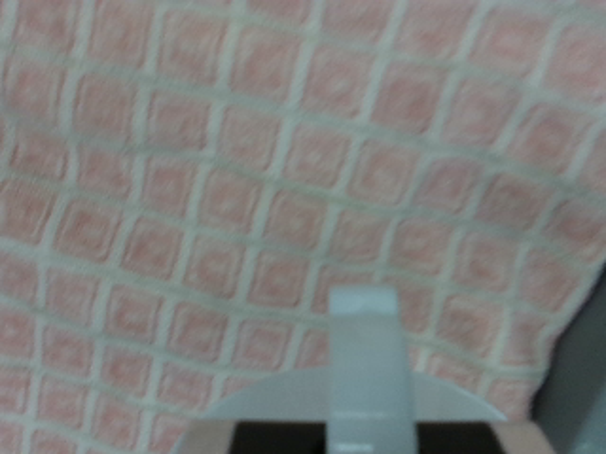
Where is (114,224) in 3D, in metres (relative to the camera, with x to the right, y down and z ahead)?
(-0.066, -0.001, 0.194)

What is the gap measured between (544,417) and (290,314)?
0.095m

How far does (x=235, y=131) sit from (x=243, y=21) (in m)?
0.032

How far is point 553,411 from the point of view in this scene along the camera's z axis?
198 millimetres

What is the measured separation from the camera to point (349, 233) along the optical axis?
188 mm

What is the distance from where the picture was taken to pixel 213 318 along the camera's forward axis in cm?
19.5

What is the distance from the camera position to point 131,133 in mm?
183

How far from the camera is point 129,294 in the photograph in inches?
7.68

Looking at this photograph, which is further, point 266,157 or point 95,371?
point 95,371

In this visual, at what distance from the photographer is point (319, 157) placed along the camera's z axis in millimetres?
183

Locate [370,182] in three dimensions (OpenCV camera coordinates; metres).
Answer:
(0.018, -0.014, 0.182)

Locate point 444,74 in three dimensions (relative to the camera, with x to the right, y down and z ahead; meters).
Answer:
(0.038, -0.044, 0.170)

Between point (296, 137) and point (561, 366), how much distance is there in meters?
0.120

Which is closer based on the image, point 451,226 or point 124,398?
point 451,226

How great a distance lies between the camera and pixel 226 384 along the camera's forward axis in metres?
0.204

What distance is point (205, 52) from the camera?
17.2 cm

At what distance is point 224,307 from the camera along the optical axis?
0.194 m

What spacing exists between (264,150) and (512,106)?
7.6 centimetres

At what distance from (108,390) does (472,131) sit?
15.4cm

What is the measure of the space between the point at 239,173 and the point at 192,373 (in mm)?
73
